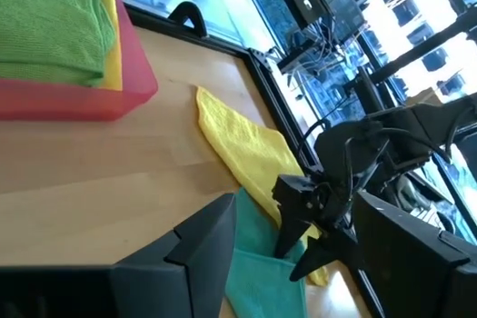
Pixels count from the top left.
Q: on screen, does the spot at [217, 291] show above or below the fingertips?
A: The spot at [217, 291] appears below the fingertips in the shot.
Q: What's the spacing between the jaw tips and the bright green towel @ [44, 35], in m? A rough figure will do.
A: About 0.28 m.
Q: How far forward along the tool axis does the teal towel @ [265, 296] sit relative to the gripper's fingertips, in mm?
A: That'd be 206 mm.
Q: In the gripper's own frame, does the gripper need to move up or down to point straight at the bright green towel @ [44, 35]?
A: You'd move up.
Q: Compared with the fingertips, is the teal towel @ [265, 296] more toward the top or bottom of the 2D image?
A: The teal towel @ [265, 296] is closer to the bottom edge than the fingertips.
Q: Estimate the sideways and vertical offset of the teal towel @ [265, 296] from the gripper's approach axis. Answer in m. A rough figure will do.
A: It's 0.01 m to the left and 0.25 m down.
